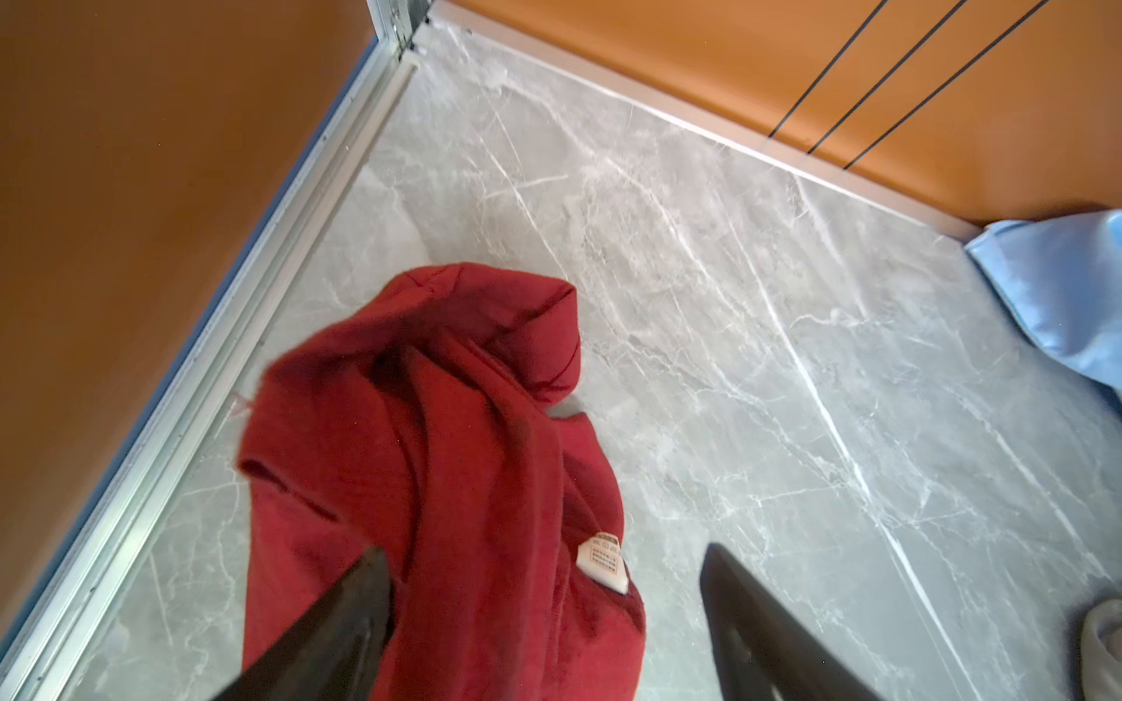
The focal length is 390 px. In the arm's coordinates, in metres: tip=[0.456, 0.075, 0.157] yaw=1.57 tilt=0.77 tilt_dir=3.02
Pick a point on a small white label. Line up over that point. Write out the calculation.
Small white label: at (600, 562)
Spot straight below the gripper: (531, 542)
Offset right in the picture ≈ 0.035 m
Offset up in the picture ≈ -0.015 m
Picture right, in the arm's axes = (cos(yaw), sin(yaw)) = (cos(1.57), sin(1.57)) = (0.001, 1.000)
Picture up, in the arm's axes = (-sin(yaw), cos(yaw)) = (-1.000, 0.001)
Move = offset right × picture right + offset up × picture up = 0.035 × (0.001, 1.000) + (-0.015) × (-1.000, 0.001) = (0.015, 0.035) m
Target = tip + move = (0.456, 0.075) + (0.015, 0.035) = (0.471, 0.110) m
Distance to move = √(0.015² + 0.035²) = 0.038 m
Lined up to begin with (within 0.02 m)? 0.038 ≥ 0.02, so no
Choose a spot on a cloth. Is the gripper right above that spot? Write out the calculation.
Cloth: at (436, 424)
Spot straight below the gripper: (531, 542)
Offset right in the picture ≈ -0.035 m
Offset up in the picture ≈ 0.037 m
Picture right, in the arm's axes = (cos(yaw), sin(yaw)) = (cos(1.57), sin(1.57)) = (0.001, 1.000)
Picture up, in the arm's axes = (-sin(yaw), cos(yaw)) = (-1.000, 0.001)
Move = offset right × picture right + offset up × picture up = -0.035 × (0.001, 1.000) + 0.037 × (-1.000, 0.001) = (-0.037, -0.035) m
Target = tip + move = (0.456, 0.075) + (-0.037, -0.035) = (0.419, 0.040) m
Distance to move = √((-0.037)² + (-0.035)²) = 0.051 m
Lined up (within 0.02 m)? 0.051 ≥ 0.02, so no
